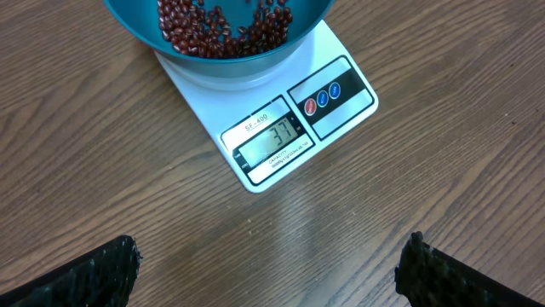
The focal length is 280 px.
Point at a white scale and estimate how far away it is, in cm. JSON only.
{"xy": [275, 113], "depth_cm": 24.8}
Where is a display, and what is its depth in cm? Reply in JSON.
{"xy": [277, 136], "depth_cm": 24.7}
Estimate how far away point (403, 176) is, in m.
0.268
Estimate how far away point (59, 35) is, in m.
0.269
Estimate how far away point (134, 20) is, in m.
0.192
